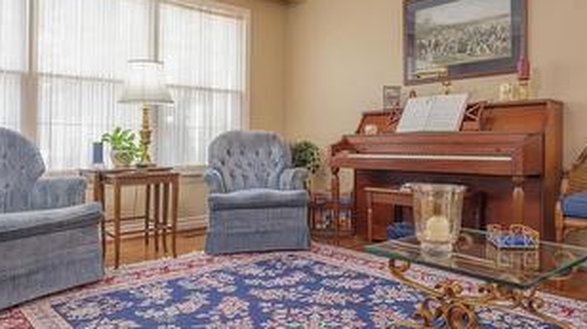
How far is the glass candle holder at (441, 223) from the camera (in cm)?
203.5
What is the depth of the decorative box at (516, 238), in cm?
201.4
